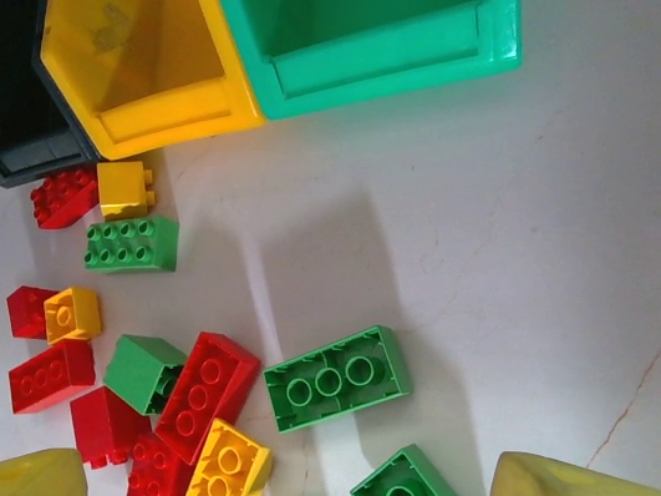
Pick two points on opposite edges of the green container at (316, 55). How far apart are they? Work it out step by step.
Actual size: about 12.1 cm
Opposite edges: (243, 59), (520, 59)
Size in the image = 520 - 243 = 277 px
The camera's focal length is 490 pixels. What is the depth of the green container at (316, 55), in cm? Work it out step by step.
Depth = focal length * actual size / size in the image = 490 * 12.1 / 277 = 21.4 cm
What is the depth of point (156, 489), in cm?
26.7
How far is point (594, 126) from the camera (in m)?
0.20
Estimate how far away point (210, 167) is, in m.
0.31
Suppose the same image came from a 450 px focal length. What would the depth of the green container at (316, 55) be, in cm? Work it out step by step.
Depth = focal length * actual size / size in the image = 450 * 12.1 / 277 = 19.7 cm
